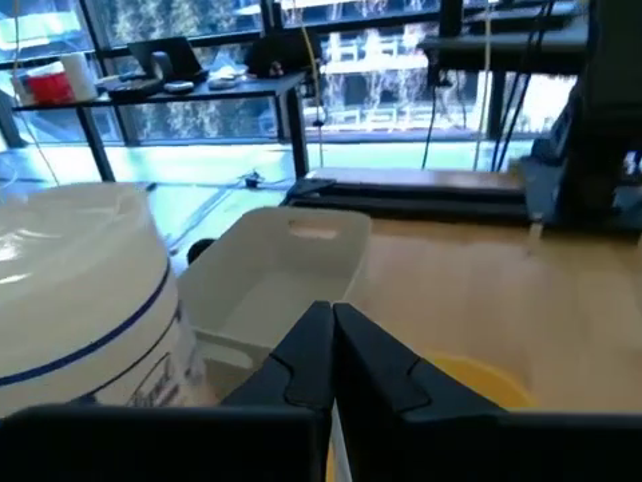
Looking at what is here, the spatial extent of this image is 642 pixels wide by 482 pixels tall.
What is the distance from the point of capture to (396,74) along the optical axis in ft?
10.246

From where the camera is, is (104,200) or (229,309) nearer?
(104,200)

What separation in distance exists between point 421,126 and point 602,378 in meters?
3.077

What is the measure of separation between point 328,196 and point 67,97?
210.0cm

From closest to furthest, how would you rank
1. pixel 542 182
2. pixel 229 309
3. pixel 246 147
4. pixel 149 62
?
pixel 229 309, pixel 542 182, pixel 149 62, pixel 246 147

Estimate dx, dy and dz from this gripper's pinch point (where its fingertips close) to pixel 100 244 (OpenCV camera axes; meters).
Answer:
(-0.084, -0.019, 0.046)

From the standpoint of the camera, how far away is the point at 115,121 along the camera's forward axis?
3.766m

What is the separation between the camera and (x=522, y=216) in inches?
21.09

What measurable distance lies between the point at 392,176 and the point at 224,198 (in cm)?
219.1

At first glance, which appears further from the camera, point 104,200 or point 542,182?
point 542,182

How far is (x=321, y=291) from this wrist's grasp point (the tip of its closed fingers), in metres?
0.345

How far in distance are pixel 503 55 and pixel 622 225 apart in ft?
1.649

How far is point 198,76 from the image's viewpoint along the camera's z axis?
2.073 metres

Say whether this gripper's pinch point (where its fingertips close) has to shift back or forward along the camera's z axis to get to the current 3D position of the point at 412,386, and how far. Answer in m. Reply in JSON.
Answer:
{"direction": "back", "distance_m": 0.044}

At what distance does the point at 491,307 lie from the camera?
16.64 inches

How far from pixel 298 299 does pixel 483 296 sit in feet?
0.600

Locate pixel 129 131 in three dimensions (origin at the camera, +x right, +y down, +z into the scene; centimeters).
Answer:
(-172.4, -97.7, 376.0)

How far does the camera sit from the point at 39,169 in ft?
12.100

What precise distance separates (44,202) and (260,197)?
8.361ft

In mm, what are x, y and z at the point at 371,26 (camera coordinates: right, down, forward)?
(339, -1479, 3016)

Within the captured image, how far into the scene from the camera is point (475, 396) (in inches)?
2.50

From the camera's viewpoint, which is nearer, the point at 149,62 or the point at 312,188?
the point at 312,188

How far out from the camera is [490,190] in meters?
0.593

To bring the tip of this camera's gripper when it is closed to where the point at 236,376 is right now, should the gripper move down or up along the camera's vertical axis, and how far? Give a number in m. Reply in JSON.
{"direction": "down", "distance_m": 0.081}

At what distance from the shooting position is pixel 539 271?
0.466m

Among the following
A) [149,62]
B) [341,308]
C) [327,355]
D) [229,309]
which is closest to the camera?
[327,355]

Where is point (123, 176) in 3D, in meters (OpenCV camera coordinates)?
(-1.562, -0.512, 3.310)
